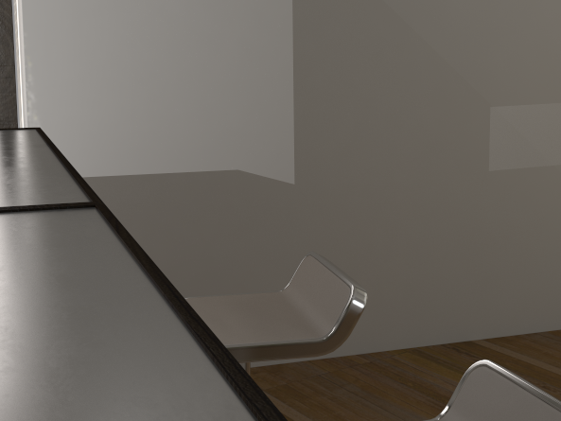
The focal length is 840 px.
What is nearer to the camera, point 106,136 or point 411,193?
point 106,136

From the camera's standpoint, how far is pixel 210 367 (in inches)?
26.6

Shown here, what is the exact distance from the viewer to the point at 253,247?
11.9 feet

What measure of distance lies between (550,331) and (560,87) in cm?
120

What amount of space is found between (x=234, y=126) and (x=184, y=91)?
0.84 feet

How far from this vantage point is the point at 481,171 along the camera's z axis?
12.9 ft

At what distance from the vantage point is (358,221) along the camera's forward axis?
148 inches

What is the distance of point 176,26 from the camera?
10.9 feet

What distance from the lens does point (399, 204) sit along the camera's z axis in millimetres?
3827

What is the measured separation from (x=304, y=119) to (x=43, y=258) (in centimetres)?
264

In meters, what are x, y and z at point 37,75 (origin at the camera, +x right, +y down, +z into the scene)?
(-0.94, -0.52, 3.19)

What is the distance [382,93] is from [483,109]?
0.52m

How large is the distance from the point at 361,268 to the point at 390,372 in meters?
0.47

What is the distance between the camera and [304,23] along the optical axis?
3.52 m

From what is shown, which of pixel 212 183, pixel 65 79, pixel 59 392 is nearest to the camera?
pixel 59 392

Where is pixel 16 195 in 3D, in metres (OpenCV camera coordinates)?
(-0.47, -0.03, 1.47)

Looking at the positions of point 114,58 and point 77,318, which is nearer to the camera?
point 77,318

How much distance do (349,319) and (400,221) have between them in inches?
78.4

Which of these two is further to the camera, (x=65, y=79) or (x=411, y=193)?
(x=411, y=193)

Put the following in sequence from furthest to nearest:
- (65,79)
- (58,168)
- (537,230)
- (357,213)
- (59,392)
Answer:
(537,230) → (357,213) → (65,79) → (58,168) → (59,392)

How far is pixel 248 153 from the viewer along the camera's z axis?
11.6ft

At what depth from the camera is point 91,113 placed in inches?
129

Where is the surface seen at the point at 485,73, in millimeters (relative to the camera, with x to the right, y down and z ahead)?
(935, -627, 3859)
